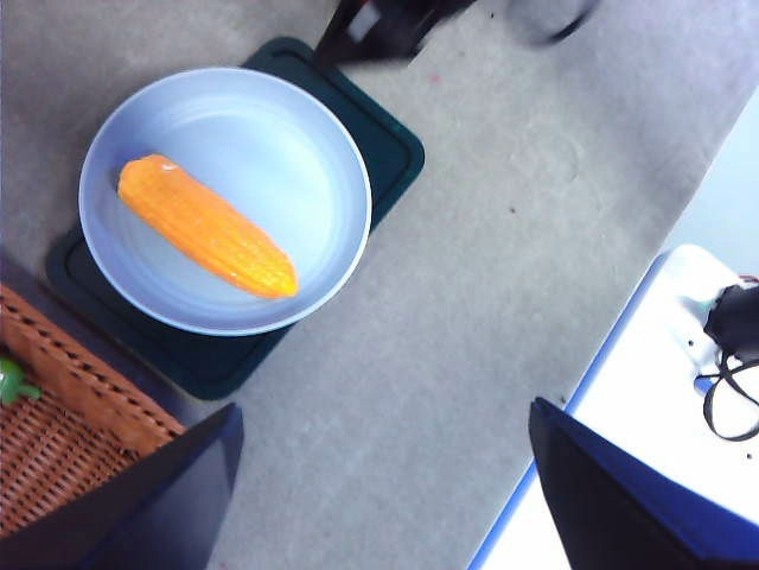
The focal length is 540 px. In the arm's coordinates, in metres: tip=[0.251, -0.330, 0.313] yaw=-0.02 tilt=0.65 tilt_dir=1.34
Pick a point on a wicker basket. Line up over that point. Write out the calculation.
Wicker basket: pixel (59, 405)
Going straight down, the gripper lands at: (330, 433)
Offset right in the picture ≈ -0.179 m
Offset up in the picture ≈ 0.018 m
Picture right, in the arm's axes = (cos(yaw), sin(yaw)) = (cos(-0.02), sin(-0.02)) = (1.000, -0.020)
Picture up, in the arm's axes = (-sin(yaw), cos(yaw)) = (0.020, 1.000)
Move = offset right × picture right + offset up × picture up = -0.179 × (1.000, -0.020) + 0.018 × (0.020, 1.000) = (-0.179, 0.022) m
Target = tip + move = (0.251, -0.330) + (-0.179, 0.022) = (0.072, -0.308) m
Length of the move = √((-0.179)² + 0.022²) = 0.180 m
Already lined up (within 0.02 m)? 0.180 ≥ 0.02, so no
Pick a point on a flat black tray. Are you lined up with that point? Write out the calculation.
Flat black tray: pixel (391, 143)
Going straight down, the gripper lands at: (330, 433)
Offset right in the picture ≈ 0.046 m
Offset up in the picture ≈ 0.237 m
Picture right, in the arm's axes = (cos(yaw), sin(yaw)) = (cos(-0.02), sin(-0.02)) = (1.000, -0.020)
Picture up, in the arm's axes = (-sin(yaw), cos(yaw)) = (0.020, 1.000)
Move = offset right × picture right + offset up × picture up = 0.046 × (1.000, -0.020) + 0.237 × (0.020, 1.000) = (0.051, 0.236) m
Target = tip + move = (0.251, -0.330) + (0.051, 0.236) = (0.302, -0.094) m
Length of the move = √(0.051² + 0.236²) = 0.241 m
Lined up (within 0.02 m)? 0.241 ≥ 0.02, so no
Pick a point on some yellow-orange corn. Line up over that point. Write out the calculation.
Yellow-orange corn: pixel (208, 227)
Going straight down, the gripper lands at: (330, 433)
Offset right in the picture ≈ -0.089 m
Offset up in the picture ≈ 0.135 m
Picture right, in the arm's axes = (cos(yaw), sin(yaw)) = (cos(-0.02), sin(-0.02)) = (1.000, -0.020)
Picture up, in the arm's axes = (-sin(yaw), cos(yaw)) = (0.020, 1.000)
Move = offset right × picture right + offset up × picture up = -0.089 × (1.000, -0.020) + 0.135 × (0.020, 1.000) = (-0.086, 0.137) m
Target = tip + move = (0.251, -0.330) + (-0.086, 0.137) = (0.165, -0.193) m
Length of the move = √((-0.086)² + 0.137²) = 0.162 m
Already lined up (within 0.02 m)? 0.162 ≥ 0.02, so no
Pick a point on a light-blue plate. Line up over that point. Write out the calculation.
Light-blue plate: pixel (298, 143)
Going straight down, the gripper lands at: (330, 433)
Offset right in the picture ≈ -0.033 m
Offset up in the picture ≈ 0.227 m
Picture right, in the arm's axes = (cos(yaw), sin(yaw)) = (cos(-0.02), sin(-0.02)) = (1.000, -0.020)
Picture up, in the arm's axes = (-sin(yaw), cos(yaw)) = (0.020, 1.000)
Move = offset right × picture right + offset up × picture up = -0.033 × (1.000, -0.020) + 0.227 × (0.020, 1.000) = (-0.028, 0.228) m
Target = tip + move = (0.251, -0.330) + (-0.028, 0.228) = (0.223, -0.102) m
Length of the move = √((-0.028)² + 0.228²) = 0.230 m
Already lined up (within 0.02 m)? 0.230 ≥ 0.02, so no
